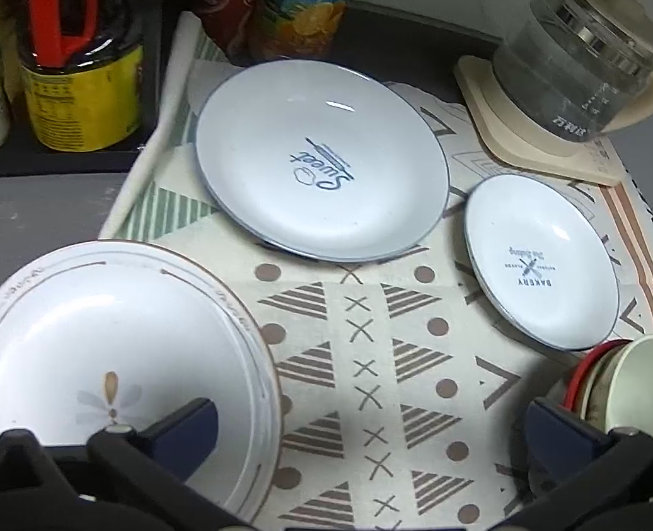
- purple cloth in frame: No
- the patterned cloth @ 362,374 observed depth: 30 cm
